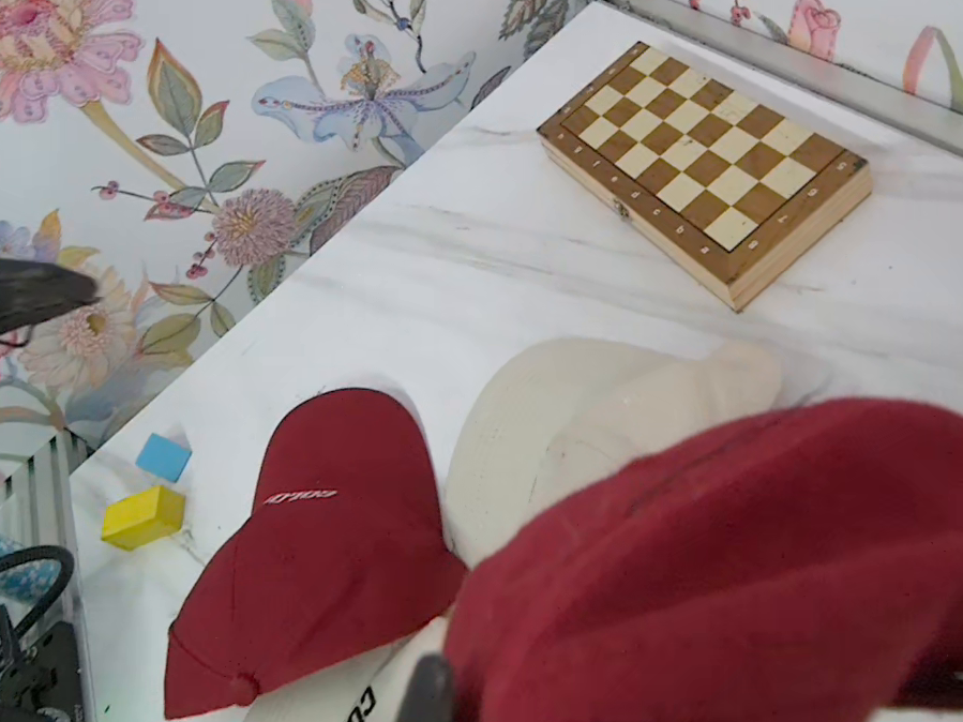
Question: How wide must the gripper open to fit around the chessboard, in inches? Format: JSON
Answer: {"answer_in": 4.9}

Question: Nearer to camera: the chessboard, or the dark red cap near (334, 570)? Format: JSON
Answer: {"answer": "dark red cap"}

